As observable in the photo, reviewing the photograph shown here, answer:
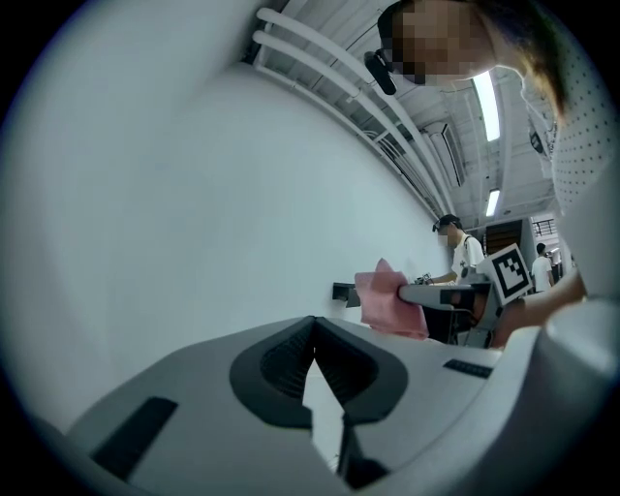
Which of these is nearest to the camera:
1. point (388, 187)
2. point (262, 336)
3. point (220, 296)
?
point (262, 336)

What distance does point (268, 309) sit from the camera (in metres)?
0.617

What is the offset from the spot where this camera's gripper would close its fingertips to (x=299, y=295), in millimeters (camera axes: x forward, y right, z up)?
(603, -68, -191)

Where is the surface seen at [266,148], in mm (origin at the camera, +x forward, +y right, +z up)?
(693, -245, 542)

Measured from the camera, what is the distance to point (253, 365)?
0.169 feet

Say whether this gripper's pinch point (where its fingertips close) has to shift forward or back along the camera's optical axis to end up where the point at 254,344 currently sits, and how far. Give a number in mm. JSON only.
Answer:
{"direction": "back", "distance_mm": 42}

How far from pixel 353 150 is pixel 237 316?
4.836 feet

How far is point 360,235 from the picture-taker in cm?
104.6

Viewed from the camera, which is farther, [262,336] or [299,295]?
[299,295]

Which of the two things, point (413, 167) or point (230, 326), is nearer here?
point (230, 326)

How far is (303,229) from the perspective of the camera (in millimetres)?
771

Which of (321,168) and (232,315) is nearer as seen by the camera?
(232,315)

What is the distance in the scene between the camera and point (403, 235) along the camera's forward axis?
1.507 meters

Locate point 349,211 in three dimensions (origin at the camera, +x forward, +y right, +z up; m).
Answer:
(1.002, 0.265, 0.255)

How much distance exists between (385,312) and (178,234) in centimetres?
68.3

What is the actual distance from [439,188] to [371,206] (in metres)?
1.963

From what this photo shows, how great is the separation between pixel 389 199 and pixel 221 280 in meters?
1.627

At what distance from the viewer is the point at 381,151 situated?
133.3 centimetres

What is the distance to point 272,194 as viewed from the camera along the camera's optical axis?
691mm

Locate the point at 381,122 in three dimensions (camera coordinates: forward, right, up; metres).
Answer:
(1.040, 0.647, 1.168)

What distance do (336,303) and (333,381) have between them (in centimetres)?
80.9

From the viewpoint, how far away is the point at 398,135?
1127mm

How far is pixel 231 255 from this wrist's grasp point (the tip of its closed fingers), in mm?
563

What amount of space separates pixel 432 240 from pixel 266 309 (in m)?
3.038

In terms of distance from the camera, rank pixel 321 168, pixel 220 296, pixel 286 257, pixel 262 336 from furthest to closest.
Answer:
1. pixel 321 168
2. pixel 286 257
3. pixel 220 296
4. pixel 262 336

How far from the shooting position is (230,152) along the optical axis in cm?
58.1

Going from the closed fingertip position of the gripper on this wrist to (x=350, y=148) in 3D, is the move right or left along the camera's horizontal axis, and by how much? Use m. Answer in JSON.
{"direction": "right", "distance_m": 0.331}
